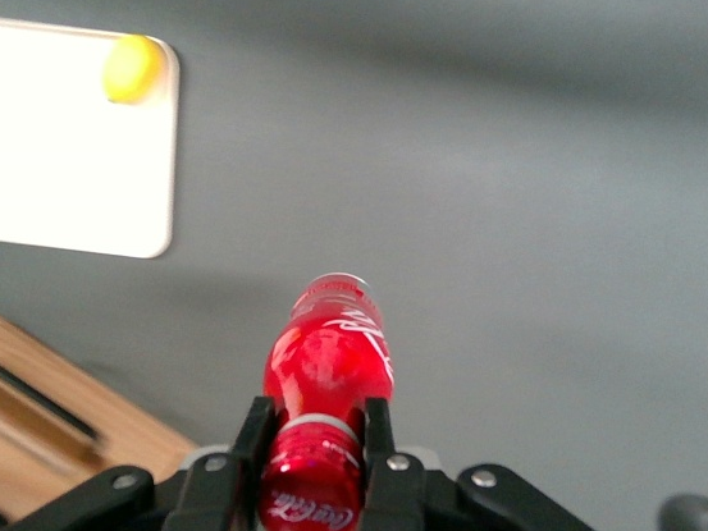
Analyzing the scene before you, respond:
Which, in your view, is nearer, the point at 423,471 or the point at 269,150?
the point at 423,471

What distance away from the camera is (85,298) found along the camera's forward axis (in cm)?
60.0

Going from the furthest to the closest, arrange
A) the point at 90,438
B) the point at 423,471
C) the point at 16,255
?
1. the point at 16,255
2. the point at 90,438
3. the point at 423,471

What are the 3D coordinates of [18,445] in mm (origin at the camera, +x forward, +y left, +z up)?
(464, 321, -173)

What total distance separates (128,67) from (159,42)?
50mm

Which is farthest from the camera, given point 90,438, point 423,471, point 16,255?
point 16,255

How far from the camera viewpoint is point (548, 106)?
556 mm

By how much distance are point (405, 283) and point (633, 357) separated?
29.7 cm

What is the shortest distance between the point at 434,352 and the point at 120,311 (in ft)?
1.281

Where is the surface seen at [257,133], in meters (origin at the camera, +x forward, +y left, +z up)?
(0.562, 0.111, 0.152)

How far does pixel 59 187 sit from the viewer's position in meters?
0.571

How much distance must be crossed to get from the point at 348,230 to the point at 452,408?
26.0 cm

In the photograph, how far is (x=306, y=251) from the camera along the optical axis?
0.588 metres

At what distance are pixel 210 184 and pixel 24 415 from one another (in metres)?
0.310

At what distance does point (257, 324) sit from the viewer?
0.606 meters

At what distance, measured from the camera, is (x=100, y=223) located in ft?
1.901

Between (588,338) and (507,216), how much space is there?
183 millimetres

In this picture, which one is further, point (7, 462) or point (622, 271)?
point (622, 271)

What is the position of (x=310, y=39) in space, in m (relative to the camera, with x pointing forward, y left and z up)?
(0.542, 0.049, 0.253)

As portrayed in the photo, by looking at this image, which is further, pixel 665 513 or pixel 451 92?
pixel 665 513

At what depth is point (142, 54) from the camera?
0.515 m

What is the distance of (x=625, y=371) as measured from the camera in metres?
0.616

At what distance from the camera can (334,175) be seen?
0.571 meters
